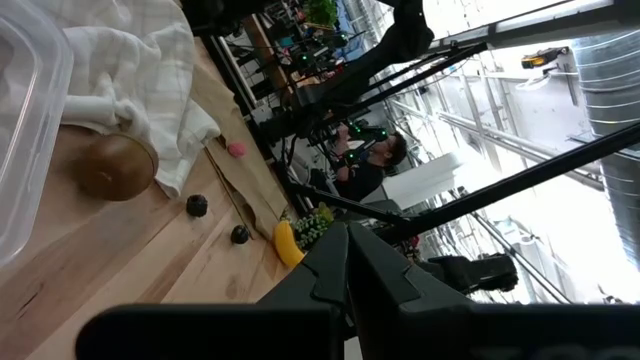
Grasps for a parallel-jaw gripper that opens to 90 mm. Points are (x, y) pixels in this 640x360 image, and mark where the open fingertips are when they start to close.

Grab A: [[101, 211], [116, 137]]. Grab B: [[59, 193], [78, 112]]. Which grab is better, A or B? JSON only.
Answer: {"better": "A", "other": "slips"}

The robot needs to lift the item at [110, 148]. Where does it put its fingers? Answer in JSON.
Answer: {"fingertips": [[80, 129], [138, 209]]}

